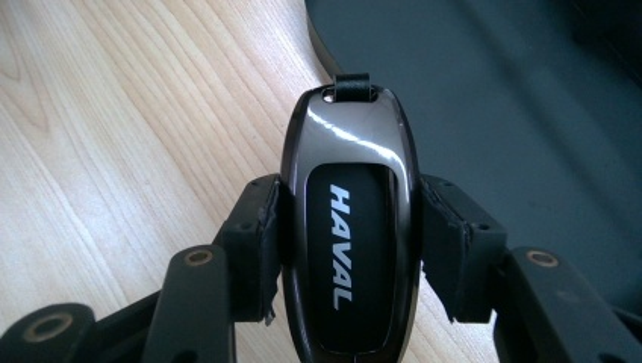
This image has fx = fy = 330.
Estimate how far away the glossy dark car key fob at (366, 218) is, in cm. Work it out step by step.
Real size ≈ 3.6 cm
Endpoints: (283, 218), (414, 218)
Apparent size = 414 − 283 = 131 px
Depth = focal length × real size / apparent size = 330 × 3.6 / 131 = 9.1 cm
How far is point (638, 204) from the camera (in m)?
0.193
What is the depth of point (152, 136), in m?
0.204
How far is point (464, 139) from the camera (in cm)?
19.9
